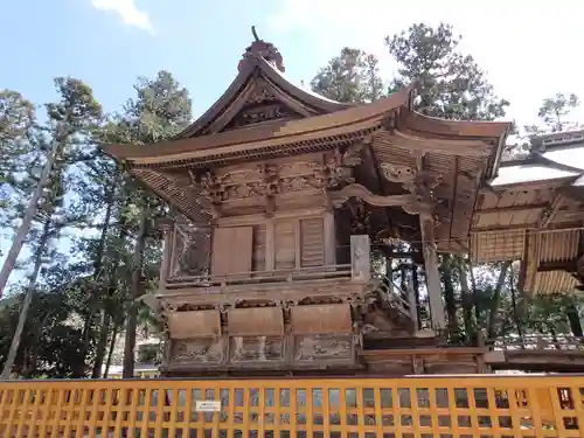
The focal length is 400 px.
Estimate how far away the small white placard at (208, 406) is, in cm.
433.6
